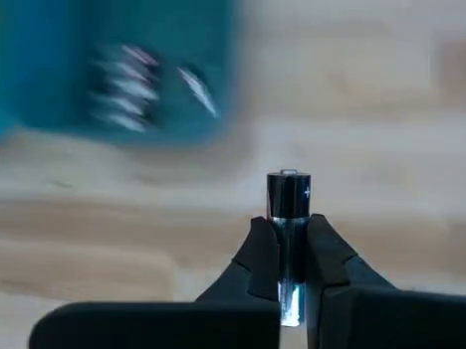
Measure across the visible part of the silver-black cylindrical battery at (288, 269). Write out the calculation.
Real span ≈ 4.3 cm
Edge pixels: (288, 169), (288, 325)
Span in pixels = 325 − 169 = 156 px
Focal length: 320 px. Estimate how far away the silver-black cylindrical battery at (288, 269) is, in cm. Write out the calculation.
Distance = focal length × real span ÷ span in pixels = 320 × 4.3 ÷ 156 = 8.8 cm
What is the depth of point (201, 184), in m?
0.251
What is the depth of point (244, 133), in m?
0.252
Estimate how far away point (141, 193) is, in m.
0.258
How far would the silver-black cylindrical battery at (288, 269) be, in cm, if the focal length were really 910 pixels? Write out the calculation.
Distance = focal length × real span ÷ span in pixels = 910 × 4.3 ÷ 156 = 25.1 cm
